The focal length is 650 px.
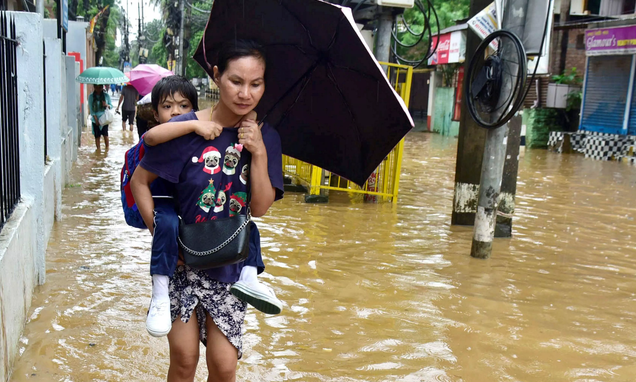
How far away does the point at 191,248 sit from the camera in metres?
2.46

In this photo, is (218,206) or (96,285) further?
(96,285)

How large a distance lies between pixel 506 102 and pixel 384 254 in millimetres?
1861

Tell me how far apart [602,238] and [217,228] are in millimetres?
6228

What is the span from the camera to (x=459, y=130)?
740cm

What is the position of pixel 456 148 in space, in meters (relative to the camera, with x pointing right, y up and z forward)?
(4.40, 1.34, 20.55)

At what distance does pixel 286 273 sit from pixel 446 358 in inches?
77.8

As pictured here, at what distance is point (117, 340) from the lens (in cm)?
404

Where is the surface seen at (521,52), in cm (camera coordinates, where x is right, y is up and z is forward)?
(174, 118, 550)

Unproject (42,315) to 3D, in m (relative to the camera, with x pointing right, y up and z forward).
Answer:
(-1.82, -0.83, 4.35)

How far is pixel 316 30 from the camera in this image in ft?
8.67

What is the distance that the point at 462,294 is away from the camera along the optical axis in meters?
5.22

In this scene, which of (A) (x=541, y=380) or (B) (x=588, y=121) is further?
(B) (x=588, y=121)

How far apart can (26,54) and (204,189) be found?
2.70m

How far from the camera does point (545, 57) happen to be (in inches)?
233

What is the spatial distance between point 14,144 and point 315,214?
4.32m

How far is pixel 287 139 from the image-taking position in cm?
303

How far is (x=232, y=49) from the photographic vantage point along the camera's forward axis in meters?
2.51

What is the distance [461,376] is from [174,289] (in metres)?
1.93

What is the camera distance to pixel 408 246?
6749 millimetres

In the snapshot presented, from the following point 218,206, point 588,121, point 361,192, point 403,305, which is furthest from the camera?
point 588,121

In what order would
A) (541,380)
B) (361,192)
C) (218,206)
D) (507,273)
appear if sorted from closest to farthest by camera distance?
(218,206) → (541,380) → (507,273) → (361,192)

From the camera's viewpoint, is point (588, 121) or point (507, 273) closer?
point (507, 273)
